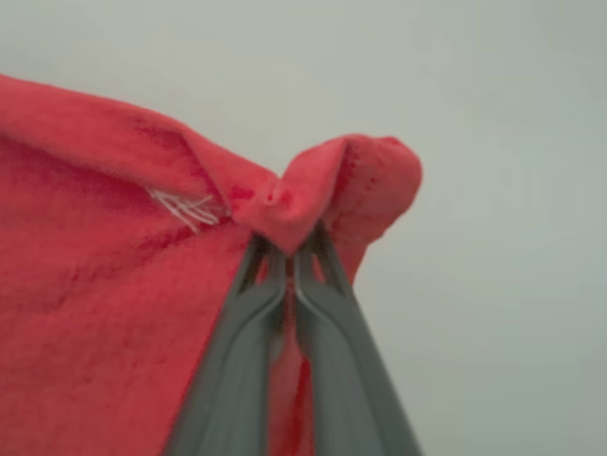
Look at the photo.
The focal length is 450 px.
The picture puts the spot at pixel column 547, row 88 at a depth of 34.5 cm.
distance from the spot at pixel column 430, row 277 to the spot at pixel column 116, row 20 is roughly 34.1 cm
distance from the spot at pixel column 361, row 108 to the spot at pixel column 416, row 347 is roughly 21.5 cm
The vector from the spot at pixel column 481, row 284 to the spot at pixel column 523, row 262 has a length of 3.6 cm.
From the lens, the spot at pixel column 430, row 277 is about 38.0 cm away.
